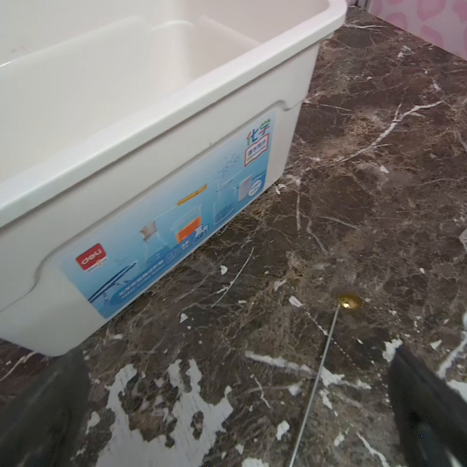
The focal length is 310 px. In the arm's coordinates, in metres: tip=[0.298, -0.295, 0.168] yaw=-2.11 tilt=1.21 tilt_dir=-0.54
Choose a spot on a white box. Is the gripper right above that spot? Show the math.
White box: at (19, 116)
Going straight down, the gripper lands at: (231, 439)
Error right in the picture ≈ -0.202 m
Error up in the picture ≈ 0.226 m
Picture right, in the arm's axes = (cos(yaw), sin(yaw)) = (cos(-2.11), sin(-2.11)) = (-0.513, -0.858)
Picture up, in the arm's axes = (-sin(yaw), cos(yaw)) = (0.858, -0.513)
Move = error right * picture right + error up * picture up = -0.202 * (-0.513, -0.858) + 0.226 * (0.858, -0.513) = (0.298, 0.057) m
Target = tip + move = (0.298, -0.295) + (0.298, 0.057) = (0.596, -0.238) m
Distance to move = sqrt(0.298^2 + 0.057^2) = 0.303 m
Lined up (within 0.02 m)? 0.303 >= 0.02, so no
